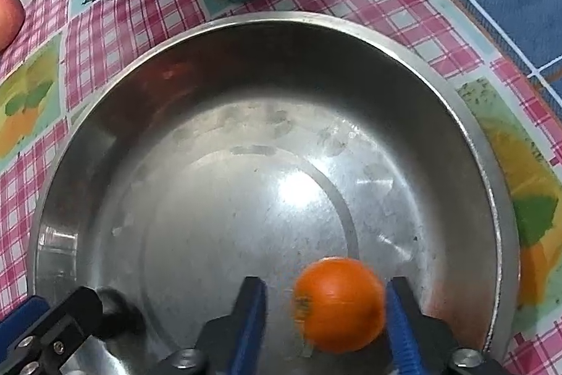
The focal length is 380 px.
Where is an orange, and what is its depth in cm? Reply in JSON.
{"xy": [339, 299], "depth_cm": 12.2}
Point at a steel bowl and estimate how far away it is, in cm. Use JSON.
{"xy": [264, 146], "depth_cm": 18.8}
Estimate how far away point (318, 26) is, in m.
0.164
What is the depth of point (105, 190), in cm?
19.2
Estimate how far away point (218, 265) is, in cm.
17.4
